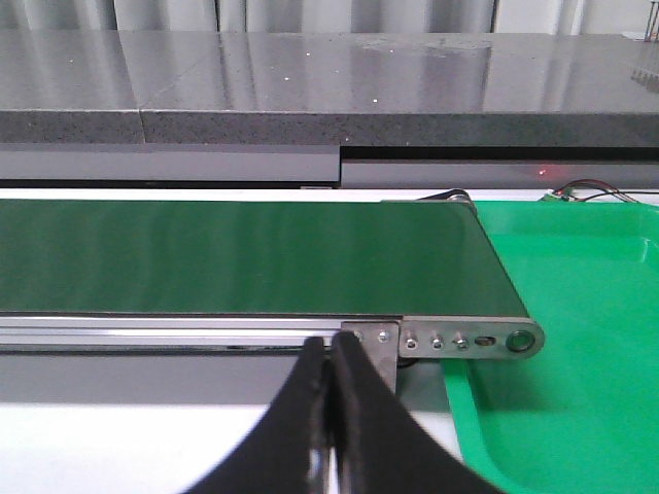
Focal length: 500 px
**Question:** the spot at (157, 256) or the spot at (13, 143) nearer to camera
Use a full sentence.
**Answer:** Comparing how far the spot at (157, 256) and the spot at (13, 143) are from the camera, the nearer is the spot at (157, 256).

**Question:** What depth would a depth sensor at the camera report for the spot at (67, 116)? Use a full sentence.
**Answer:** The distance from the camera to the spot at (67, 116) is 0.563 meters.

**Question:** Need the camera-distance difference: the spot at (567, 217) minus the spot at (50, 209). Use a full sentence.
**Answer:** Compared with the spot at (50, 209), the spot at (567, 217) is farther from the lens by 0.081 meters.

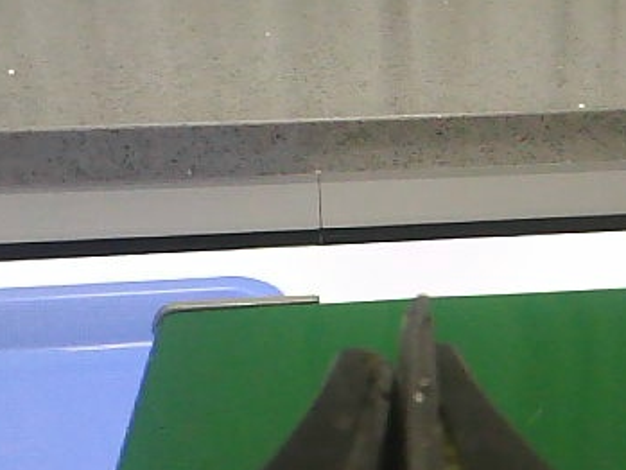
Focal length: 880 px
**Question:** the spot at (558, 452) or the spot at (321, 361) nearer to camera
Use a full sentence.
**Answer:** Comparing how far the spot at (558, 452) and the spot at (321, 361) are from the camera, the nearer is the spot at (558, 452).

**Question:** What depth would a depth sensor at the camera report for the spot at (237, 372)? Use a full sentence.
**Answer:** The distance from the camera to the spot at (237, 372) is 0.393 meters.

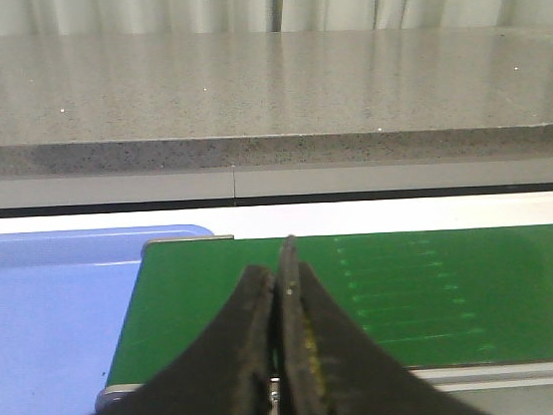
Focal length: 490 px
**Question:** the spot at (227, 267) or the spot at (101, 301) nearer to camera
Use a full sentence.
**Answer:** Comparing how far the spot at (227, 267) and the spot at (101, 301) are from the camera, the nearer is the spot at (227, 267).

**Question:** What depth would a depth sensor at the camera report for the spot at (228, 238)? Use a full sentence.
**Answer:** The distance from the camera to the spot at (228, 238) is 0.432 meters.

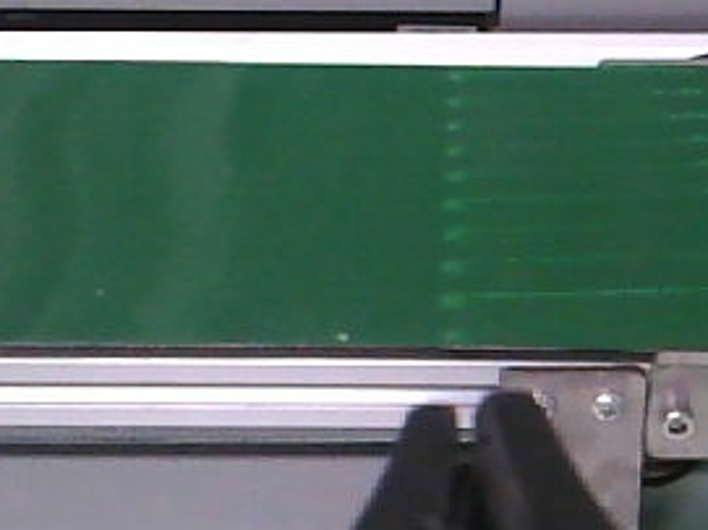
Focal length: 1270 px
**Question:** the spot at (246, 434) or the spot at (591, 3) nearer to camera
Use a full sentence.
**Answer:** Comparing how far the spot at (246, 434) and the spot at (591, 3) are from the camera, the nearer is the spot at (246, 434).

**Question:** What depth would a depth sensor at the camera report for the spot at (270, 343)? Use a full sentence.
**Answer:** The distance from the camera to the spot at (270, 343) is 0.302 meters.

